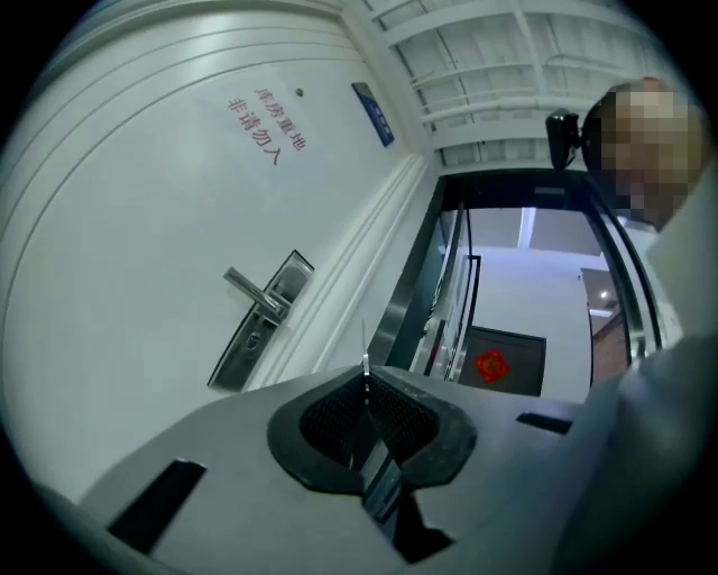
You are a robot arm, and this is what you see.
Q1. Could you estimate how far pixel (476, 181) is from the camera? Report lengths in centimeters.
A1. Looks like 98.0 centimeters.

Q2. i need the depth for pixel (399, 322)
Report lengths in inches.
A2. About 22.5 inches from the camera.

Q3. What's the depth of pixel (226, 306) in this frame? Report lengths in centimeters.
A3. Roughly 25.9 centimeters.

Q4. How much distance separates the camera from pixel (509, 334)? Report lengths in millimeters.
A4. That's 2296 millimeters.

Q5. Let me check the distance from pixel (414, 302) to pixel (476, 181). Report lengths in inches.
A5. Just about 43.4 inches.

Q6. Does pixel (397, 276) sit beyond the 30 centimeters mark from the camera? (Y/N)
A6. Y.

